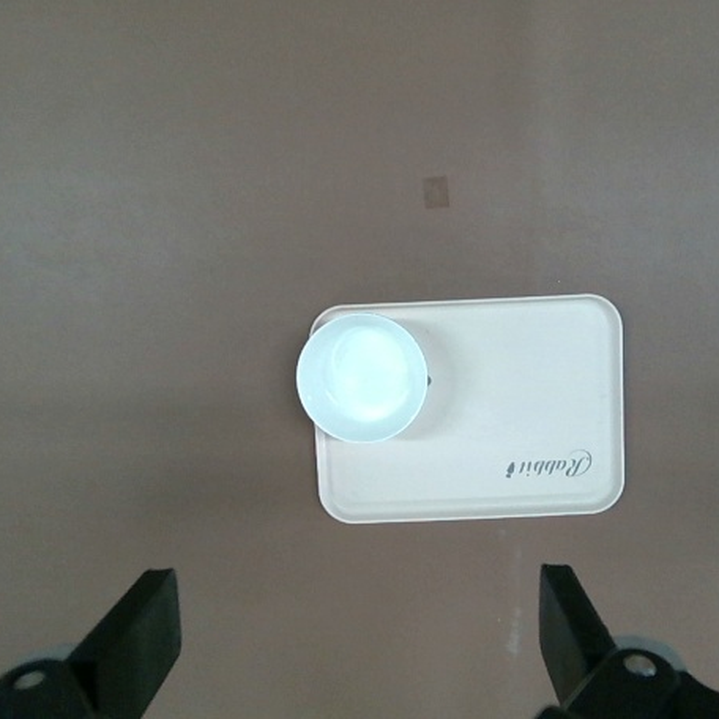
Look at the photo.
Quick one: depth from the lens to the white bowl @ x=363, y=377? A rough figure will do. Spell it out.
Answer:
Five hundred ninety-one millimetres.
